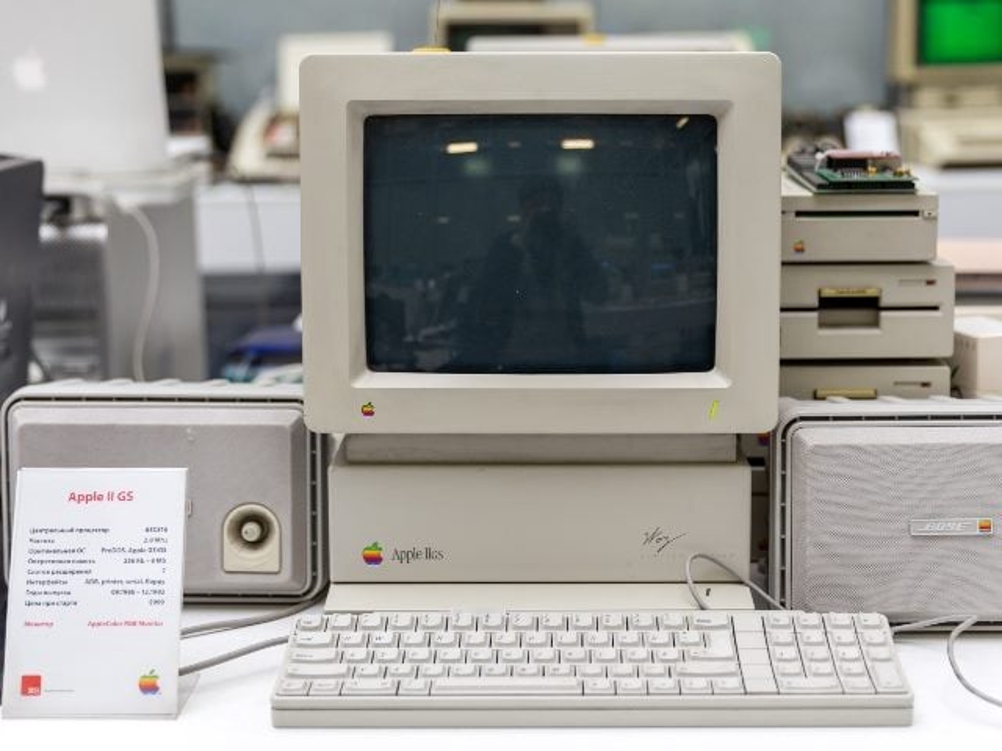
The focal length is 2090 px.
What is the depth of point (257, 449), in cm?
146.1
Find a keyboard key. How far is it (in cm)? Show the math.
Position in the image: (506, 687)
Edges: (432, 687), (580, 686)
Apparent size = √((580 − 432)² + (687 − 686)²) = 148 px
Actual size ≈ 9.2 cm
Distance from the camera = focal length × actual size ÷ apparent size = 2090 × 9.2 ÷ 148 = 129.9 cm
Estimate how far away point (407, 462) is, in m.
1.46
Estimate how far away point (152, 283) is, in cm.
205.7
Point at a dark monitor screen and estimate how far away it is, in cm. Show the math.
Position in the image: (539, 243)
Edges: (364, 240), (714, 243)
Apparent size = √((714 − 364)² + (243 − 240)²) = 350 px
Actual size ≈ 23.7 cm
Distance from the camera = focal length × actual size ÷ apparent size = 2090 × 23.7 ÷ 350 = 141.5 cm
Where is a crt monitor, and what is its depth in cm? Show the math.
Position in the image: (540, 241)
Edges: (306, 246), (775, 241)
Apparent size = √((775 − 306)² + (246 − 241)²) = 469 px
Actual size ≈ 31.7 cm
Distance from the camera = focal length × actual size ÷ apparent size = 2090 × 31.7 ÷ 469 = 141.3 cm
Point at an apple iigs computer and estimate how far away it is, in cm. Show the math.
Position in the image: (545, 391)
Edges: (512, 53), (578, 720)
Apparent size = √((578 − 512)² + (720 − 53)²) = 670 px
Actual size ≈ 45.2 cm
Distance from the camera = focal length × actual size ÷ apparent size = 2090 × 45.2 ÷ 670 = 141.0 cm
